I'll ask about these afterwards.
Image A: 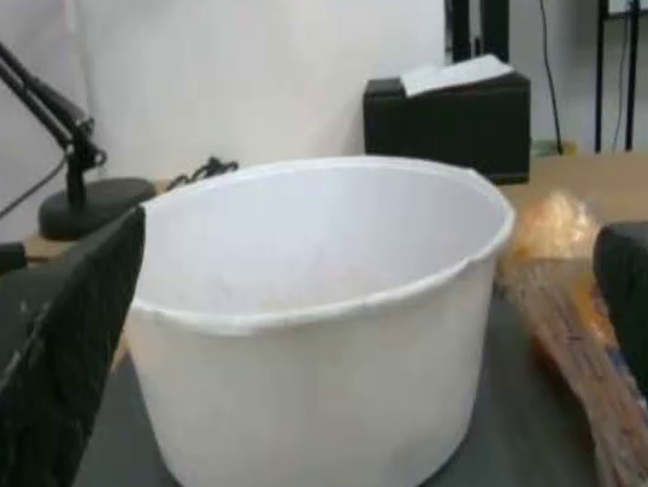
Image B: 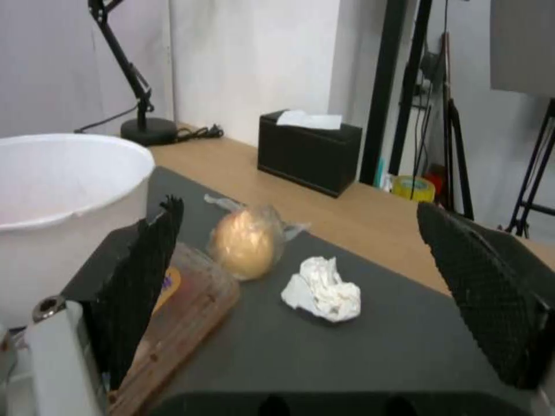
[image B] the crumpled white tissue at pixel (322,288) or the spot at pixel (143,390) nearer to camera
The spot at pixel (143,390)
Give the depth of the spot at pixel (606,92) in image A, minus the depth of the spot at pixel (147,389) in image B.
256.3 cm
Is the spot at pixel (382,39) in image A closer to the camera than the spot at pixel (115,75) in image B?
Yes
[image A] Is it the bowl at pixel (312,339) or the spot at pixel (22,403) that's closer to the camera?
The spot at pixel (22,403)
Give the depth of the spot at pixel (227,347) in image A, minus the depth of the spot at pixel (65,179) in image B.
-16.0 cm
